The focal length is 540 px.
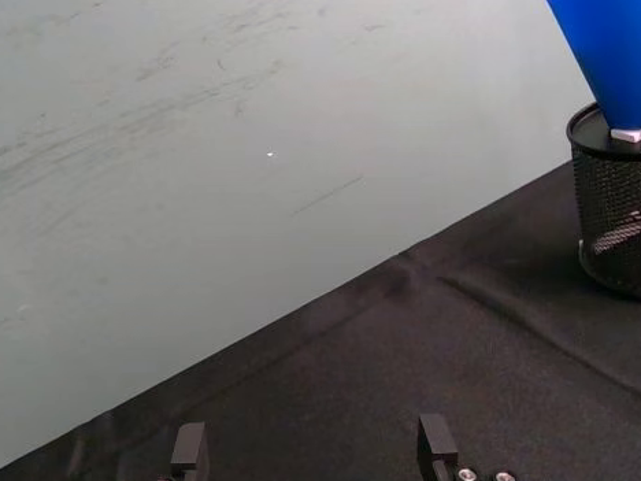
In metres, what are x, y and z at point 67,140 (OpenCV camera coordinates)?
(-0.291, -0.115, 0.602)

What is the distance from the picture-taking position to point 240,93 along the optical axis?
66.1 centimetres

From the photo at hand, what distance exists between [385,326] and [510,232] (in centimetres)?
13.3

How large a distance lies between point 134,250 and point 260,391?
1.209 ft

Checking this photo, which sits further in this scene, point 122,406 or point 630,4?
point 122,406

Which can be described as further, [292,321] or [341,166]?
[341,166]

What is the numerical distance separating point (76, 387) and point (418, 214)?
0.538m

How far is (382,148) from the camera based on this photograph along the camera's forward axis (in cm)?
76.2

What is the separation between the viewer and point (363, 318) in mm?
403

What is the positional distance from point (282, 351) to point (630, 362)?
0.222 m

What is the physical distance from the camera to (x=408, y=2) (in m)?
0.709

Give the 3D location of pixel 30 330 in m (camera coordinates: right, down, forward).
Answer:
(-0.360, 0.113, 0.652)

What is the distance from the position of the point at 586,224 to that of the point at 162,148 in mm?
481

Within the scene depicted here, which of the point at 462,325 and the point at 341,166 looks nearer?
the point at 462,325

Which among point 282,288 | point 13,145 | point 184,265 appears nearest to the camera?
point 13,145

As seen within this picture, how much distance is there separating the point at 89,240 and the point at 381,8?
1.556ft

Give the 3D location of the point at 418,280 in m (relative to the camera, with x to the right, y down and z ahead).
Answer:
(0.075, 0.030, 0.420)

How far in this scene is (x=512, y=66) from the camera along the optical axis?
0.802 metres

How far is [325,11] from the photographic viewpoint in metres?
0.670

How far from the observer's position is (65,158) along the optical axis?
1.990 feet

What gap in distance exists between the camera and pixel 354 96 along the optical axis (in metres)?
0.720

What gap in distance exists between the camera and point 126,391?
0.728 meters

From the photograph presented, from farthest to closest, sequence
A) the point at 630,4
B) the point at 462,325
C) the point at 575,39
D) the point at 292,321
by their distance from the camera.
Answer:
the point at 292,321
the point at 462,325
the point at 575,39
the point at 630,4
